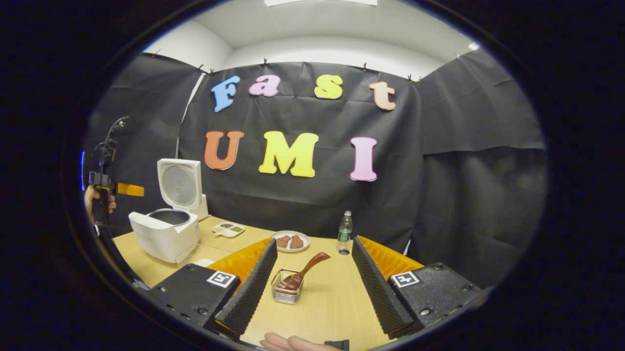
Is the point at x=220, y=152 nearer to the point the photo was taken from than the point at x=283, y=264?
no
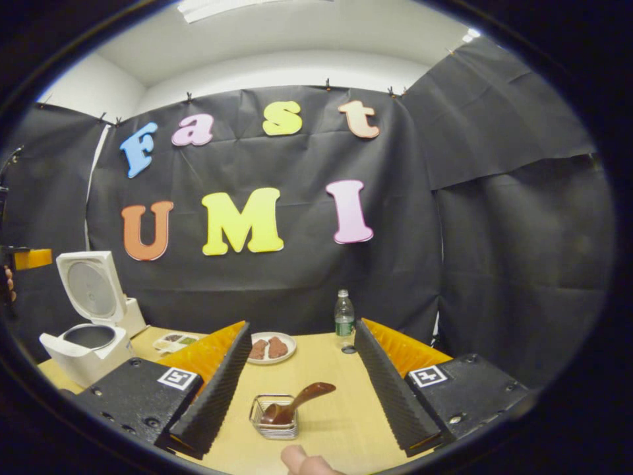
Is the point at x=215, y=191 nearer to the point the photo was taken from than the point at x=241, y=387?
no
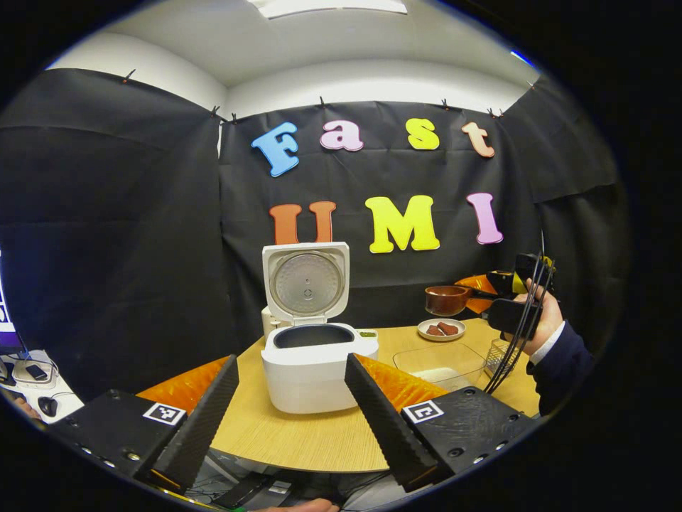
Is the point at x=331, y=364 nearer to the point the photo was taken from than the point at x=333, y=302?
yes
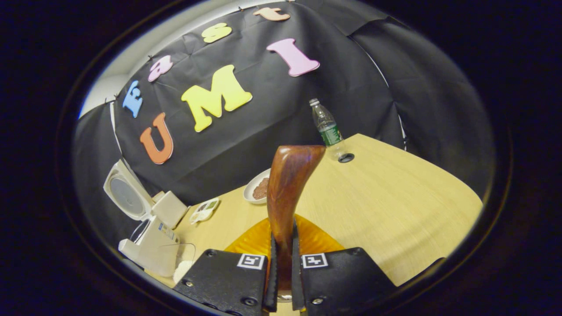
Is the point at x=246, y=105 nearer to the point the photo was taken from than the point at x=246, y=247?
no
